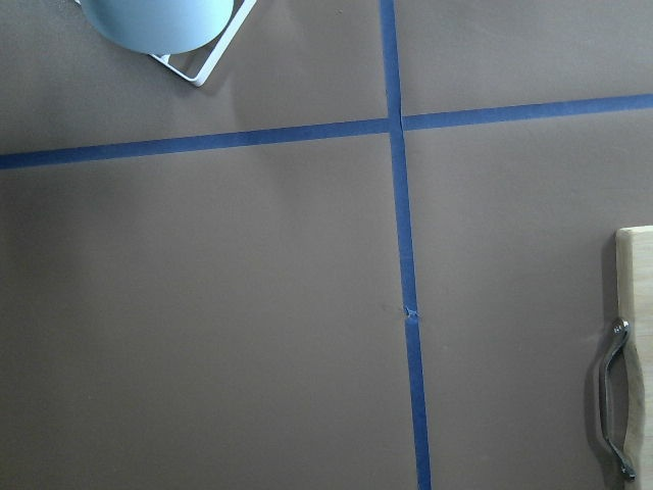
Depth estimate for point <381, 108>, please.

32.6 centimeters

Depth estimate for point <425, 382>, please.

33.9 centimeters

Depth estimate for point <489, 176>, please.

32.9 centimeters

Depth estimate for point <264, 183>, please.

32.9 centimeters

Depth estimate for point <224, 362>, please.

33.8 centimeters

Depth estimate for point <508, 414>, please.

34.1 centimeters

